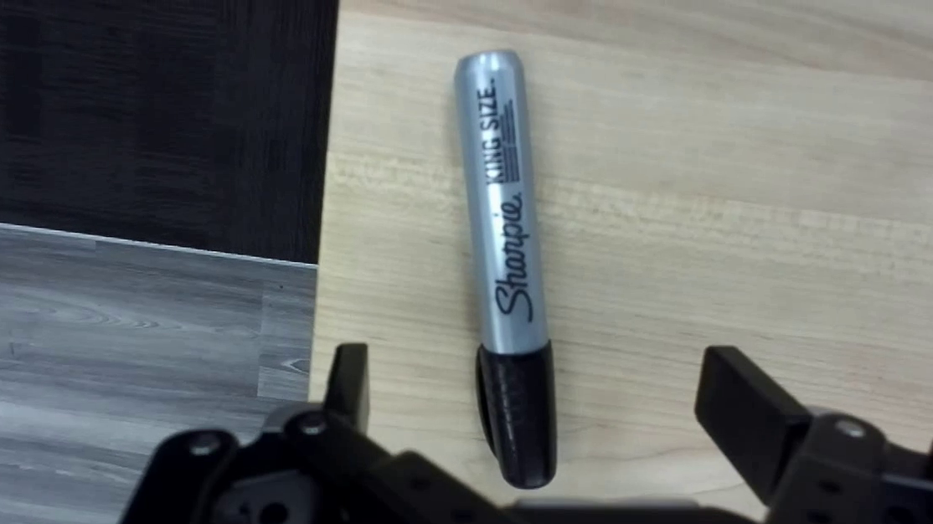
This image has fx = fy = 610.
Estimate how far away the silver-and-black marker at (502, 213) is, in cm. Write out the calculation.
True size: about 13.7 cm
Edges: (491, 51), (523, 487)
Size in pixels = sqrt((523 - 491)^2 + (487 - 51)^2) = 437 px
Depth = focal length * true size / size in pixels = 610 * 13.7 / 437 = 19.1 cm
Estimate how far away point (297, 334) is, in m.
1.100
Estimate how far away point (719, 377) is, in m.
0.150
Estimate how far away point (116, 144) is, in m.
1.006
